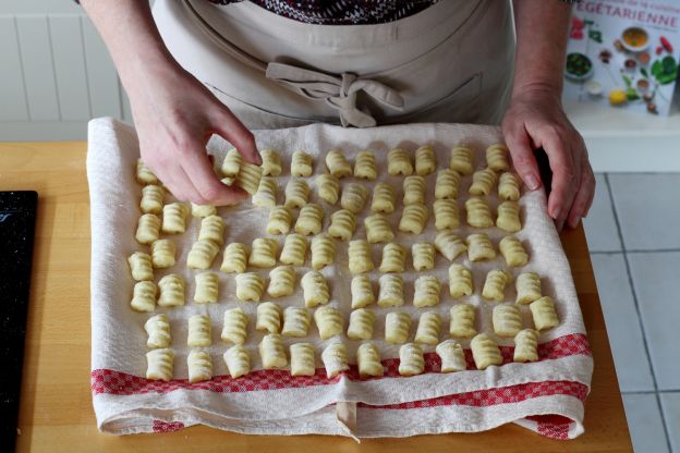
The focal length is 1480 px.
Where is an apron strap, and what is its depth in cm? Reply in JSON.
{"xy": [336, 92], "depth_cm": 181.0}
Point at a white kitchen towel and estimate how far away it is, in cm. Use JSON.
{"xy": [318, 393], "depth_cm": 156.1}
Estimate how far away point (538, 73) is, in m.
1.801
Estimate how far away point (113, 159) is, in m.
1.750
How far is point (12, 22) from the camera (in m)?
2.646
